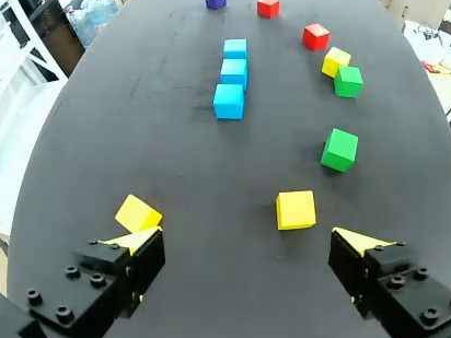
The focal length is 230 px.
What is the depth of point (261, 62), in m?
0.320
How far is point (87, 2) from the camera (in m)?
1.416
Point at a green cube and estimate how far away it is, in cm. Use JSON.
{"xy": [340, 147], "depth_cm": 21.9}
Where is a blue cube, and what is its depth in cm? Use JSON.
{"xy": [229, 98], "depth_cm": 25.1}
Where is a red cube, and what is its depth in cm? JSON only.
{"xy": [316, 37], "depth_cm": 30.7}
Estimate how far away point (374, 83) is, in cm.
29.9
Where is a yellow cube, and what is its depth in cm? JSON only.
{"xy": [295, 205], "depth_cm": 19.4}
